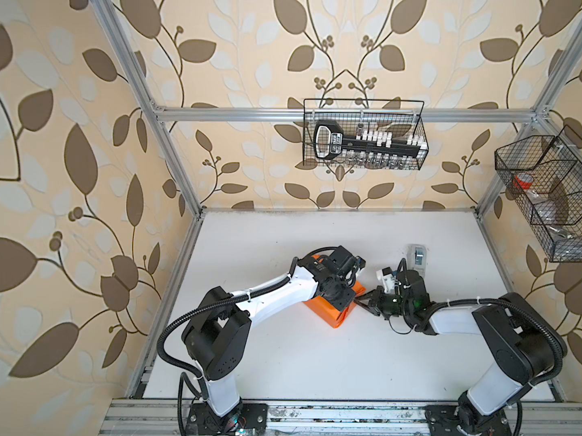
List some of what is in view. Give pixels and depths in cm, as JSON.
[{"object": "red capped item in basket", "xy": [523, 178], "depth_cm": 88.6}, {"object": "aluminium base rail", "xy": [134, 430], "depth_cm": 74.2}, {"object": "black tool set in basket", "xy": [329, 142], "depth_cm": 86.1}]
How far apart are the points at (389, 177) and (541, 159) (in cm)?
46.5
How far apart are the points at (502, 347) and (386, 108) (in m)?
0.742
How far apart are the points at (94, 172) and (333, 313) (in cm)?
71.3
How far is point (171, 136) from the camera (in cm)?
101.2
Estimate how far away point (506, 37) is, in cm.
78.5
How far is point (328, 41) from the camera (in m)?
0.797
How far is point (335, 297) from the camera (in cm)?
74.5
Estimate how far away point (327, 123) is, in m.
0.817
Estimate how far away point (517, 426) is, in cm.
71.1
